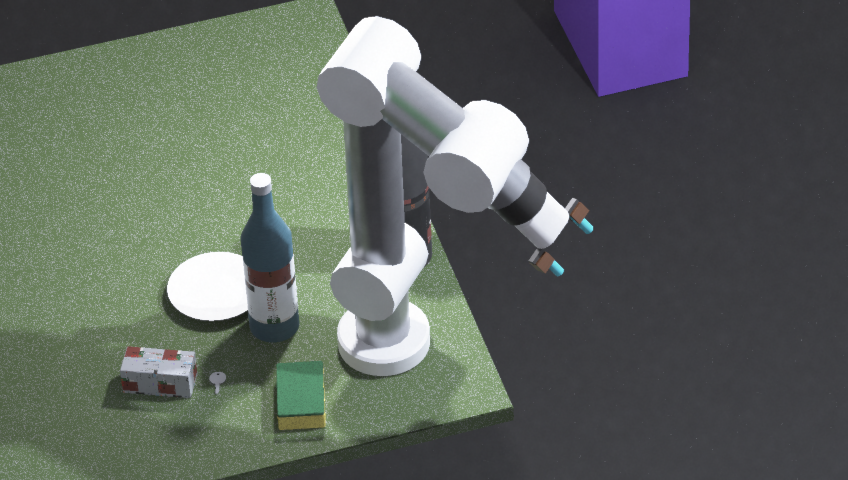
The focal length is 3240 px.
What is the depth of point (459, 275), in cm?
594.0
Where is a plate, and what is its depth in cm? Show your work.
Location: (209, 286)
Edges: (167, 291), (244, 283)
Apparent size = √((244 - 167)² + (291 - 283)²) = 77 px
Physical size ≈ 11.9 cm
Distance = focal length · physical size / apparent size = 3240 · 11.9 / 77 = 500.7 cm
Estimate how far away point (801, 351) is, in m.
5.771
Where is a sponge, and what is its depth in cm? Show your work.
Location: (300, 395)
Edges: (277, 396), (324, 394)
Apparent size = √((324 - 277)² + (396 - 394)²) = 47 px
Physical size ≈ 6.9 cm
Distance = focal length · physical size / apparent size = 3240 · 6.9 / 47 = 475.7 cm
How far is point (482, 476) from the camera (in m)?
5.586
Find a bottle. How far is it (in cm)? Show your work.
Location: (269, 268)
Edges: (243, 260), (292, 255)
Apparent size = √((292 - 243)² + (260 - 255)²) = 49 px
Physical size ≈ 7.2 cm
Distance = focal length · physical size / apparent size = 3240 · 7.2 / 49 = 476.1 cm
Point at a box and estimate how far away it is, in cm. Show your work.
Location: (158, 372)
Edges: (120, 369), (196, 375)
Apparent size = √((196 - 120)² + (375 - 369)²) = 76 px
Physical size ≈ 11.3 cm
Distance = focal length · physical size / apparent size = 3240 · 11.3 / 76 = 481.7 cm
